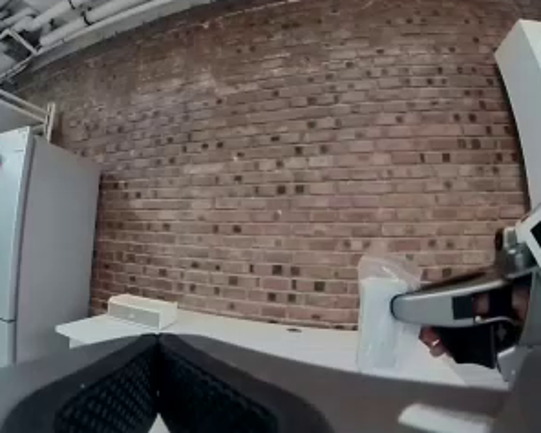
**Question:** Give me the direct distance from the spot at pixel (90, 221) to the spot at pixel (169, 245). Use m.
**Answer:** 0.467

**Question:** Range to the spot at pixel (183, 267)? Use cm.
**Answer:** 129.8

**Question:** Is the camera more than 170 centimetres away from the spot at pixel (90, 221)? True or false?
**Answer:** False.

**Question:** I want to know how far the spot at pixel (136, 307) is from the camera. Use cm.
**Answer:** 91.9

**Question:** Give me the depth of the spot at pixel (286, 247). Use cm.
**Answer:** 126.9

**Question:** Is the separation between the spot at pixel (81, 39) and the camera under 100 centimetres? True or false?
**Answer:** False.

